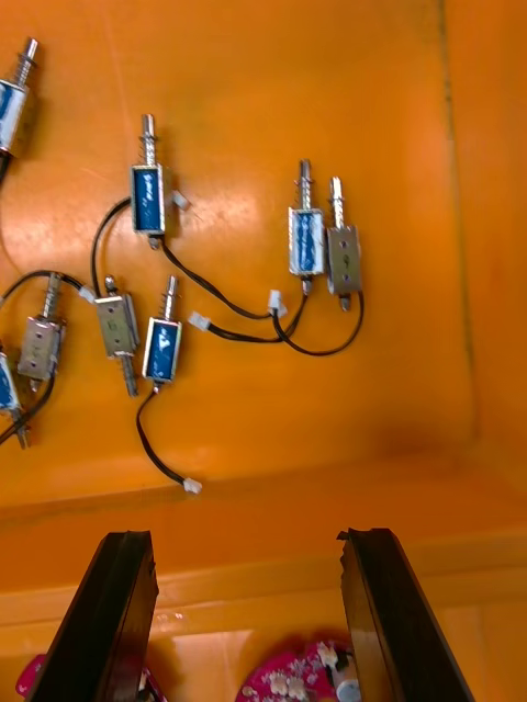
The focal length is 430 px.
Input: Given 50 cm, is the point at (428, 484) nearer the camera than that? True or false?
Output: true
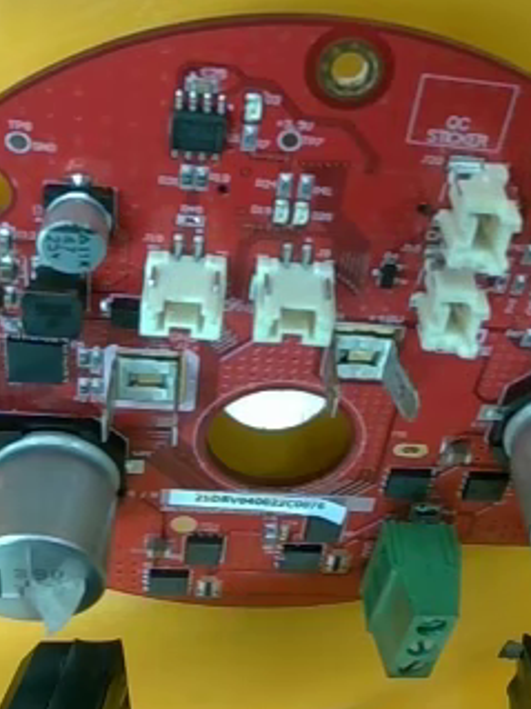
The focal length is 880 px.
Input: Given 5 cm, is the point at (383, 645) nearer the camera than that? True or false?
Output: false
